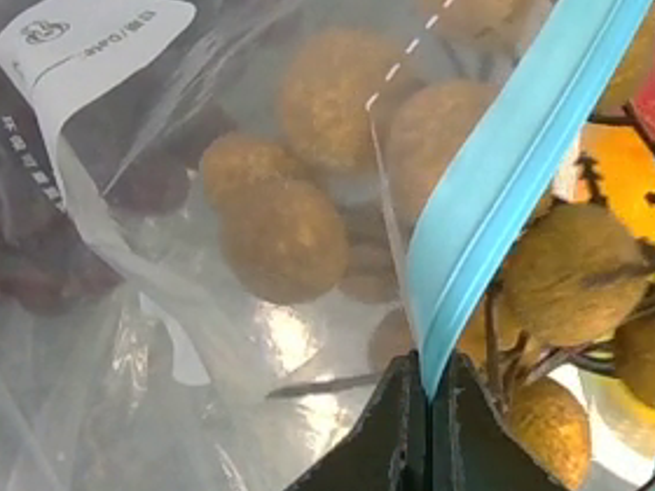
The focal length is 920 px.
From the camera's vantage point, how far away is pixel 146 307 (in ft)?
1.05

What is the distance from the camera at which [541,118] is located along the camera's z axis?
4.94 inches

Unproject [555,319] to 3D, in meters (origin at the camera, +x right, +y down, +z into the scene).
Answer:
(0.036, 0.012, 0.142)

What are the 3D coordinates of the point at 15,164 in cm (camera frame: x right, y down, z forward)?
(-10.1, -2.6, 31.3)

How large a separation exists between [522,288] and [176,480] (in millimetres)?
215

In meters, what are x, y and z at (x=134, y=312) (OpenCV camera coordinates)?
(-0.065, 0.023, 0.322)

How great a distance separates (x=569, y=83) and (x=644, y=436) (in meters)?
0.22

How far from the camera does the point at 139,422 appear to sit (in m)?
0.33

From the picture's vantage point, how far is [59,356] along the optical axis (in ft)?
1.06

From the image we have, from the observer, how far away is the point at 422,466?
0.10 m

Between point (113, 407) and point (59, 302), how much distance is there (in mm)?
40

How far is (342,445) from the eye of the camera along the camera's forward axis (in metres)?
0.11

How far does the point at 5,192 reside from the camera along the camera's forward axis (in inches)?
12.37

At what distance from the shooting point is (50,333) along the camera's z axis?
321 millimetres

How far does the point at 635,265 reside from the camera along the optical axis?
14.1 cm

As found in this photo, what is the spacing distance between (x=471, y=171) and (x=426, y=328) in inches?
0.87
